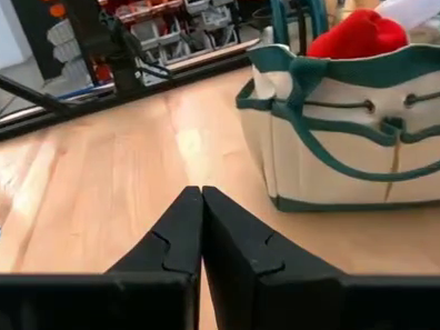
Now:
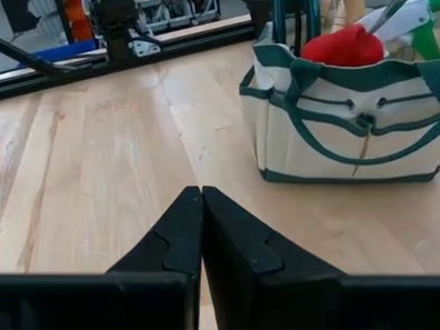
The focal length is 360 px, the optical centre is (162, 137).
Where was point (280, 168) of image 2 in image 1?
[294, 193]
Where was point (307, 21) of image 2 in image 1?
[312, 22]
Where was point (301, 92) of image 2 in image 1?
[306, 97]
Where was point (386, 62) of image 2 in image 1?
[410, 48]
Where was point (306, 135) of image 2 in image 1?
[317, 149]
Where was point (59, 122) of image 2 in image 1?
[60, 158]
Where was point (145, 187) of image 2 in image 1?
[140, 223]
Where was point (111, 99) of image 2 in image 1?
[116, 131]
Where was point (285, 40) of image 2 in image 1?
[287, 45]
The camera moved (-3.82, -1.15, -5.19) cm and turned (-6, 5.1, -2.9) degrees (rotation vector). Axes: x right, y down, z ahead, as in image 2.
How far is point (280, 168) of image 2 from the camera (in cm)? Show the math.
Match in image 1: (294, 193)
Lens distortion: small
With the camera's turn undone = (294, 193) rotated by (6, -5.1, 2.9) degrees = (256, 159)
Disparity in x = 256 - 280 = -24 px
Pixels from centre = 256 - 162 = 94 px
Depth = (focal length * move right - pixels from centre * move ahead) / disparity = (360 * (-3.82) - 94 * (-5.19)) / (-24) = (-1375.2 - (-487.86)) / (-24) = -887.34 / (-24) = 37.0 cm
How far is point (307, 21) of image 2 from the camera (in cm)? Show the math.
Match in image 1: (312, 22)
Lens distortion: small
With the camera's turn undone = (312, 22) rotated by (6, -5.1, 2.9) degrees = (287, -9)
Disparity in y = -9 - 21 = -30 px
Pixels from centre = -9 - 137 = -146 px
Depth = (focal length * move down - pixels from centre * move ahead) / disparity = (360 * (-1.15) - (-146) * (-5.19)) / (-30) = (-414 - 757.74) / (-30) = -1171.74 / (-30) = 39.1 cm
